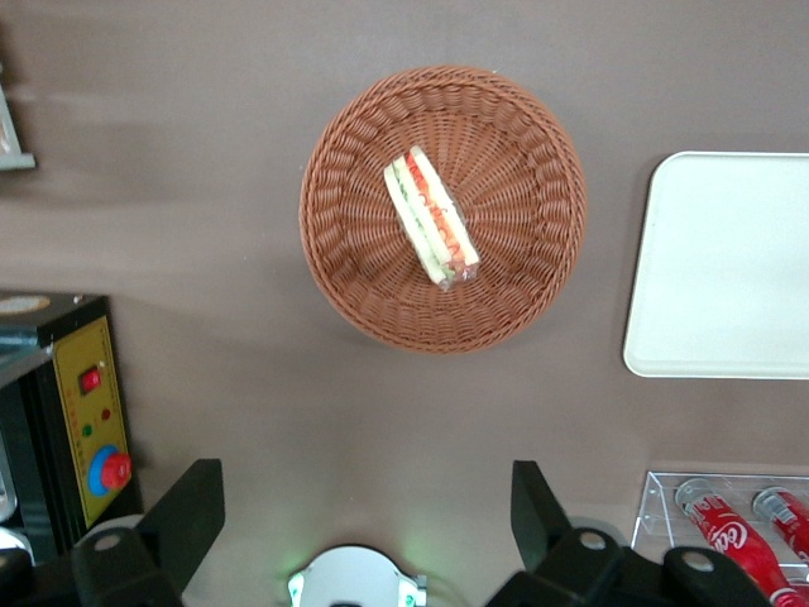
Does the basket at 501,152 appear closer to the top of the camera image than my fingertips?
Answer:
yes
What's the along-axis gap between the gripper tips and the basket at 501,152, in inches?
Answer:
15.2 inches
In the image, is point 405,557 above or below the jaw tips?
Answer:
below
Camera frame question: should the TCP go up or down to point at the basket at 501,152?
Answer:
up
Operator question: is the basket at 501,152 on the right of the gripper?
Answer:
yes
